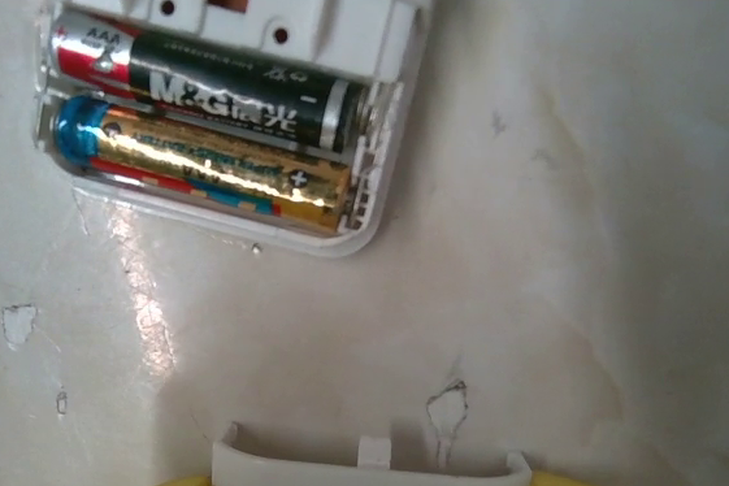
- What's the span of the battery at (248, 91) along its longest direction?
- 4.4 centimeters
